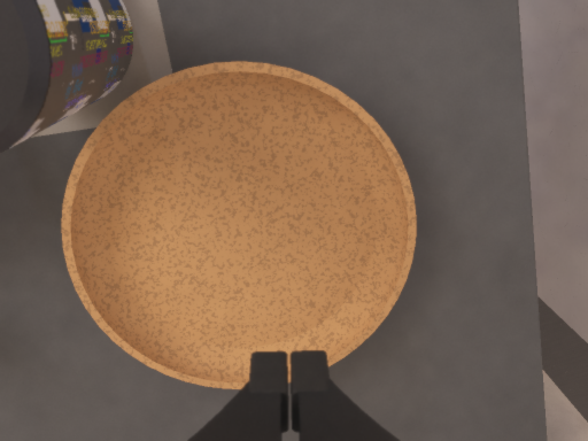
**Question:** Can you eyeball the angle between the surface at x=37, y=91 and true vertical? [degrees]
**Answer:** 45

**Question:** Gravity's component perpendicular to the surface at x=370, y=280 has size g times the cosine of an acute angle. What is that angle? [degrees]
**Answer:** 30

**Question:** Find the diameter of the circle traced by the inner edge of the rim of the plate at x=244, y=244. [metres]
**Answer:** 0.170

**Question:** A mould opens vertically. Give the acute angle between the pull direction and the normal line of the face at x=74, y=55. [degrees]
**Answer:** 90

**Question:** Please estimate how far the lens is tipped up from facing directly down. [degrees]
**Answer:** 21

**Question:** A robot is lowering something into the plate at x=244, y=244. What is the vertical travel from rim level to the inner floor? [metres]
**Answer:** 0.016

